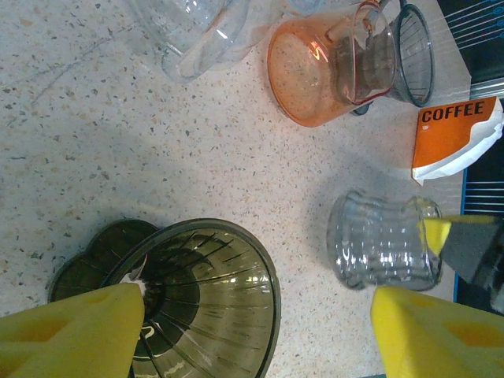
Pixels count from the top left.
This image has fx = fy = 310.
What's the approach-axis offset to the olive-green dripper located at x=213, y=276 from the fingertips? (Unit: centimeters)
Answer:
It's 7.2 cm.
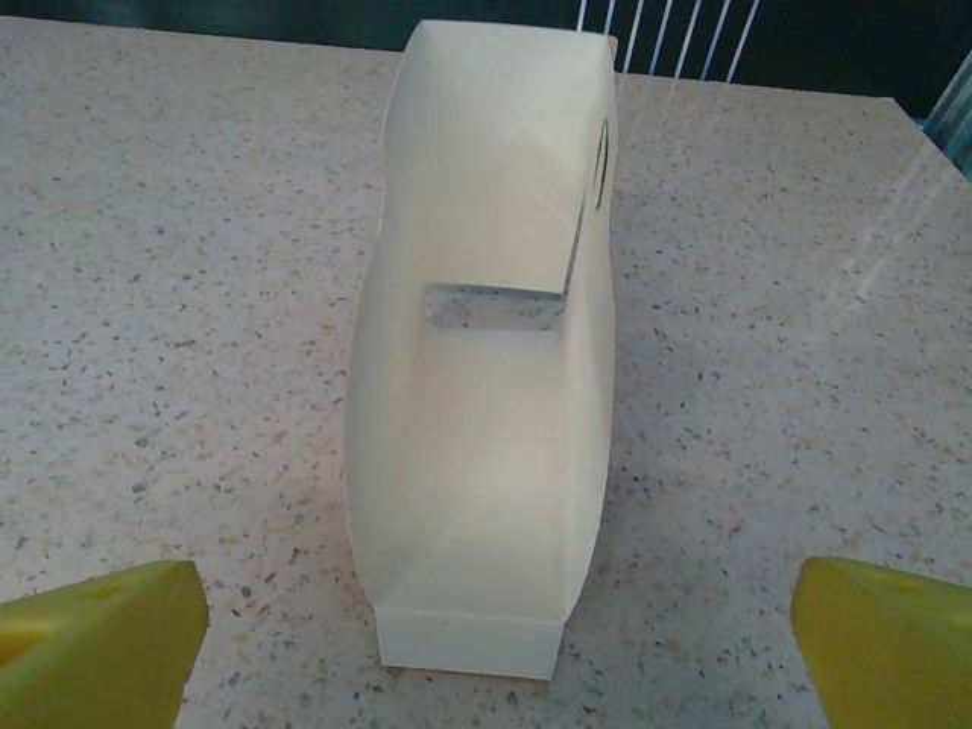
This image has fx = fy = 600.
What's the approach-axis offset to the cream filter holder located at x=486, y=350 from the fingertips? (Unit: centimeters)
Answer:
It's 14.0 cm.
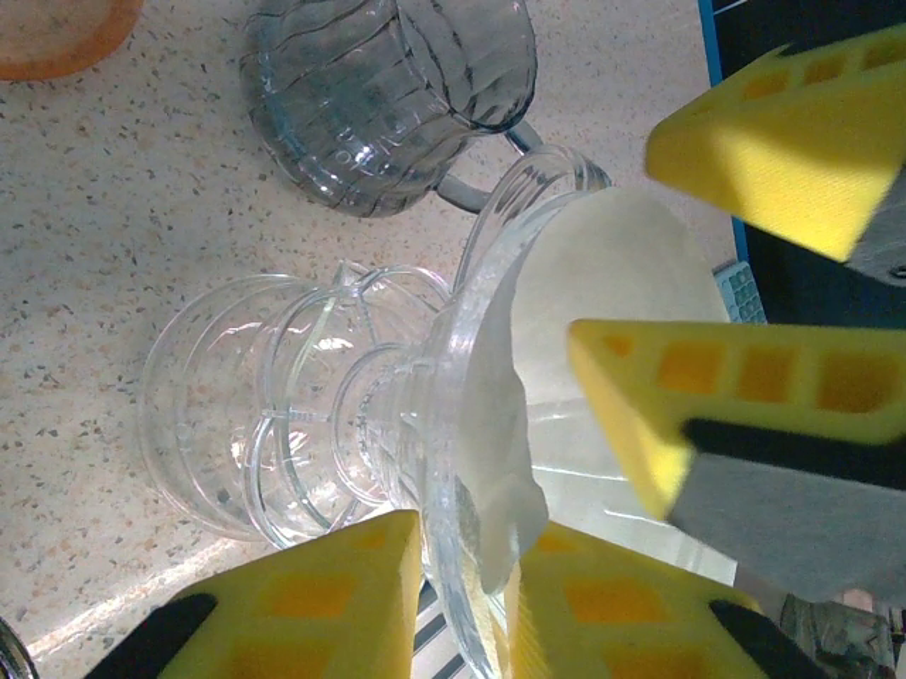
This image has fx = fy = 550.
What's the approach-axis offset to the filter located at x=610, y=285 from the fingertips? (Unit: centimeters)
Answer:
It's 5.9 cm.
